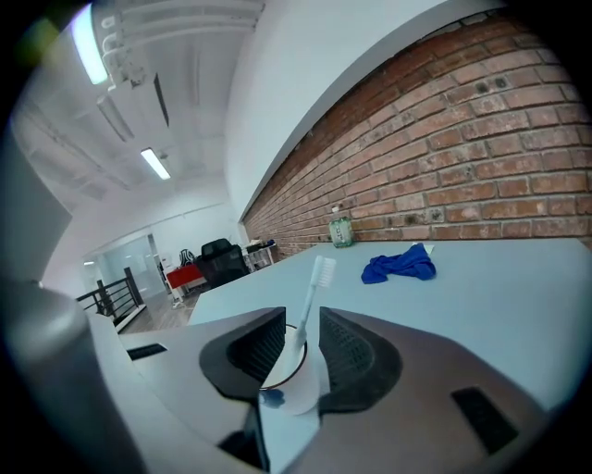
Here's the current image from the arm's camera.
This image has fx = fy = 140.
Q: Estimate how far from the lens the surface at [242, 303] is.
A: 0.426 meters
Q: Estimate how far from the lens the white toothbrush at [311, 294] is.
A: 0.119 meters
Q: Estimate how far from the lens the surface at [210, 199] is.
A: 3.463 meters
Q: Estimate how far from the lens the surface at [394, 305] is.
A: 0.225 meters
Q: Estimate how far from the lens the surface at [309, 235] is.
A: 1.130 meters
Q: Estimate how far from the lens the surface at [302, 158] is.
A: 0.894 meters
